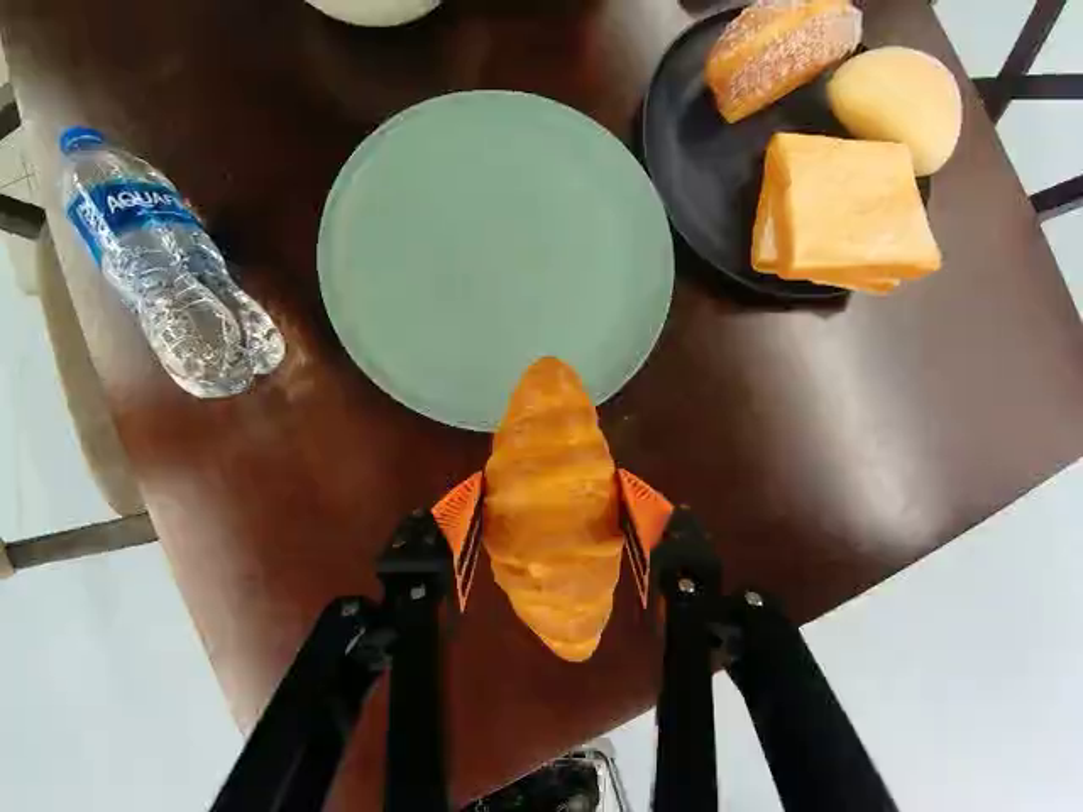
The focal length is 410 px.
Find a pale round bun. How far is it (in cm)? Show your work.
Location: (896, 104)
Edges: (844, 63), (958, 138)
Size in pixels = √((958 − 844)² + (138 − 63)²) = 136 px
Real size ≈ 10.5 cm
Distance = focal length × real size ÷ size in pixels = 410 × 10.5 ÷ 136 = 31.7 cm
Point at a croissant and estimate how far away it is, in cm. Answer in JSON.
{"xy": [555, 516], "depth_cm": 16.7}
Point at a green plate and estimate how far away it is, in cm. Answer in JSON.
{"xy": [493, 254], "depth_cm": 30.5}
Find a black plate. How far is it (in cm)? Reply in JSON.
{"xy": [698, 185], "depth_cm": 32.7}
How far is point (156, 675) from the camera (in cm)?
88.1
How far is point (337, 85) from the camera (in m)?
0.307
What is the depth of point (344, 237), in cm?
28.6
